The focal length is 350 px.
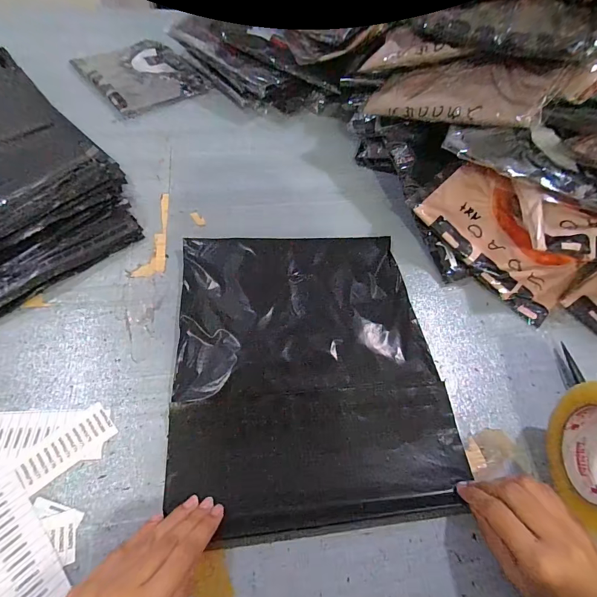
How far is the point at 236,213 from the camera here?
20.00 inches

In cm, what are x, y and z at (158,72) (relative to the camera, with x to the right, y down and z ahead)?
(-26.3, -42.6, 66.2)

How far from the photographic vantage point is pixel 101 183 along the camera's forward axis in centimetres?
43.2

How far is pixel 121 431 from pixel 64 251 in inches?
8.75

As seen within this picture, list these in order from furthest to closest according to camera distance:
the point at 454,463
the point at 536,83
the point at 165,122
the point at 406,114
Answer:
the point at 165,122, the point at 406,114, the point at 536,83, the point at 454,463

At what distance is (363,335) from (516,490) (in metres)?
0.185

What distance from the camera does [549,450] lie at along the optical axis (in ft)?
1.106

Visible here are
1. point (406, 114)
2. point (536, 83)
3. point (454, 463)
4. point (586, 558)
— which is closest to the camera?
point (586, 558)

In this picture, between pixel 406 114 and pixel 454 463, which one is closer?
pixel 454 463

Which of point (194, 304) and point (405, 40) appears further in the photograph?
point (405, 40)

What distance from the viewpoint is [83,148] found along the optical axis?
1.510 ft

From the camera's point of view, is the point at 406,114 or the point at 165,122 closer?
the point at 406,114

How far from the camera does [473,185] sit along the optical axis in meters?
0.471

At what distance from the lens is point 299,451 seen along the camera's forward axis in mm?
327

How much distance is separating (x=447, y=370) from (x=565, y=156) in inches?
11.41

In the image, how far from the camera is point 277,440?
33.0 centimetres

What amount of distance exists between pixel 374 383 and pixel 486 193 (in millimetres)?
307

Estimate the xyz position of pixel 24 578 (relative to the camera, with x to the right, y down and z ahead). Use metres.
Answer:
(-0.207, 0.211, 0.265)

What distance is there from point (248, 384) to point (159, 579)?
160 millimetres

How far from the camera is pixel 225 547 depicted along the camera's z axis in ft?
0.931

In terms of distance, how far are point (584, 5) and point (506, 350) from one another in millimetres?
397

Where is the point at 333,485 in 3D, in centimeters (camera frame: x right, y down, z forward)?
(3.1, 16.8, 31.5)

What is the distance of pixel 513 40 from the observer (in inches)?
15.04
